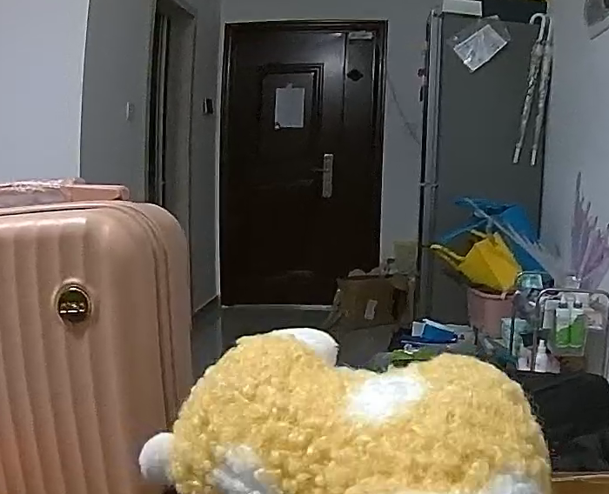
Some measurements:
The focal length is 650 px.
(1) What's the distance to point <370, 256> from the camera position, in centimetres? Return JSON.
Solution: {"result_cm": 484.9}
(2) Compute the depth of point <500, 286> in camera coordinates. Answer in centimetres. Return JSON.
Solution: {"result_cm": 246.5}
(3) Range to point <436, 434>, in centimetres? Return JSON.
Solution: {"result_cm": 13.2}
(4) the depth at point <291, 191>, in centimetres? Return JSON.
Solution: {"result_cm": 483.3}
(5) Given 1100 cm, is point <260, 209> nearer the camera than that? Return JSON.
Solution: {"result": true}
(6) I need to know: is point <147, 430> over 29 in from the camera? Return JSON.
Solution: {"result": false}
